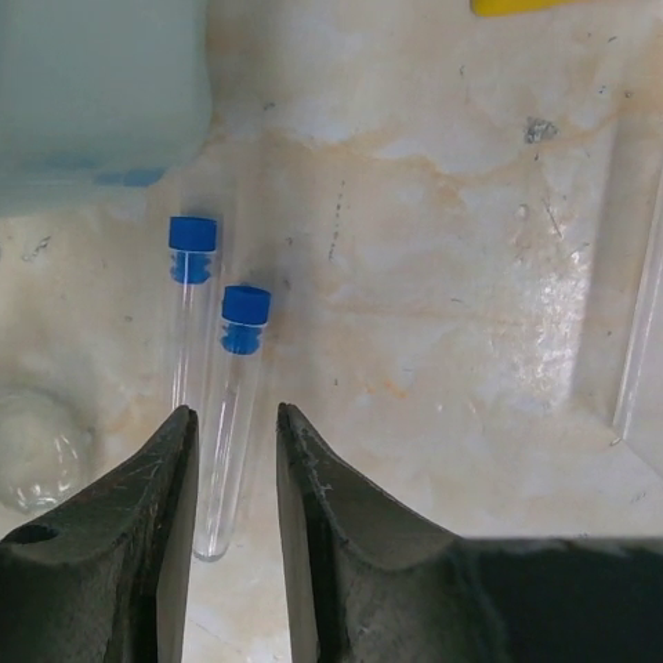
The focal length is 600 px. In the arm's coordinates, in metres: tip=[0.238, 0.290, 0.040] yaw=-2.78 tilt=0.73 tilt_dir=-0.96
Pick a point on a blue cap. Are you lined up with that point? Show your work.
Blue cap: pixel (191, 228)
Going straight down, the gripper lands at: (258, 392)
Error right in the image ~ -0.016 m
Error up in the image ~ 0.047 m
Image right, in the arm's axes = (cos(yaw), sin(yaw)) = (cos(-2.78), sin(-2.78)) = (-0.935, -0.354)
Image up, in the arm's axes = (-sin(yaw), cos(yaw)) = (0.354, -0.935)
Move = error right * image right + error up * image up = -0.016 * (-0.935, -0.354) + 0.047 * (0.354, -0.935) = (0.032, -0.038) m
Target = tip + move = (0.238, 0.290) + (0.032, -0.038) = (0.270, 0.252) m
Length of the move = sqrt(0.032**2 + (-0.038)**2) = 0.050 m
Lined up (within 0.02 m)? 0.050 >= 0.02, so no
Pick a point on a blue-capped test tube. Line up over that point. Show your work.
Blue-capped test tube: pixel (247, 300)
Going straight down, the gripper lands at: (258, 392)
Error right in the image ~ -0.001 m
Error up in the image ~ 0.028 m
Image right, in the arm's axes = (cos(yaw), sin(yaw)) = (cos(-2.78), sin(-2.78)) = (-0.935, -0.354)
Image up, in the arm's axes = (-sin(yaw), cos(yaw)) = (0.354, -0.935)
Move = error right * image right + error up * image up = -0.001 * (-0.935, -0.354) + 0.028 * (0.354, -0.935) = (0.011, -0.026) m
Target = tip + move = (0.238, 0.290) + (0.011, -0.026) = (0.249, 0.264) m
Length of the move = sqrt(0.011**2 + (-0.026)**2) = 0.028 m
Lined up already (within 0.02 m)? 0.028 >= 0.02, so no
